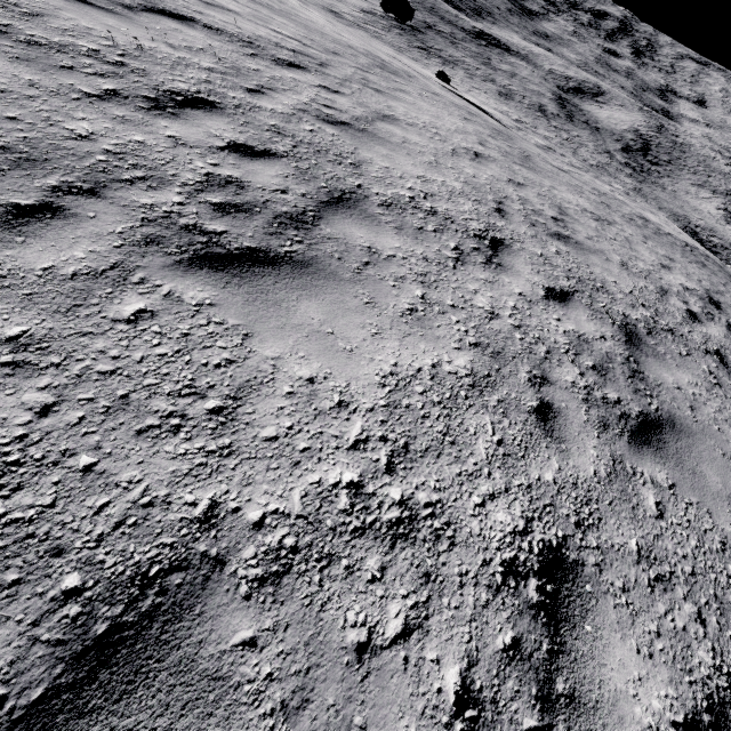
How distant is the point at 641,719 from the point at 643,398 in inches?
118

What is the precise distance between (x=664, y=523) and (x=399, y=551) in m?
2.34

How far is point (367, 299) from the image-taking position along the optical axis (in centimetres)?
323

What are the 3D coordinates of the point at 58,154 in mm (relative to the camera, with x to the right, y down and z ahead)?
(-2475, -1700, 2949)

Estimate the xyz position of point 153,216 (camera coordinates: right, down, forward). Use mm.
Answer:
(-1682, -1184, 2902)

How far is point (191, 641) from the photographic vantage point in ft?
4.80

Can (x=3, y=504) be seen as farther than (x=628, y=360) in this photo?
No

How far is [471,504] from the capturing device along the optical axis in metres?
2.30

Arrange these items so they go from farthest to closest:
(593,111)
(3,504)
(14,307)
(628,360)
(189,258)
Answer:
1. (593,111)
2. (628,360)
3. (189,258)
4. (14,307)
5. (3,504)

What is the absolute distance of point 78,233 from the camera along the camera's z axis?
8.30 ft

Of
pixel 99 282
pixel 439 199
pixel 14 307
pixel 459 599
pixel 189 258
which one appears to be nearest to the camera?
pixel 459 599

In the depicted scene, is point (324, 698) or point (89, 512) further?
point (89, 512)

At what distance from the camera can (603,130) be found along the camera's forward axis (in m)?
62.4

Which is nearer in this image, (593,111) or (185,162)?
(185,162)

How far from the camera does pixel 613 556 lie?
246cm

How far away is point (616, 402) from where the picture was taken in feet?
12.1

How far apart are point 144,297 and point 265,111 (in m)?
3.89

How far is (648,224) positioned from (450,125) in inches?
338

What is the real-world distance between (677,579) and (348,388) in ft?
8.74

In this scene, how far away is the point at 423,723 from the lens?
155cm

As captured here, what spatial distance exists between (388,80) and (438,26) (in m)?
68.2

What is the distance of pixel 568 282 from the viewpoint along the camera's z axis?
514 centimetres

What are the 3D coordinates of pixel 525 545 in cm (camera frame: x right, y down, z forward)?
(99, 111, 226)
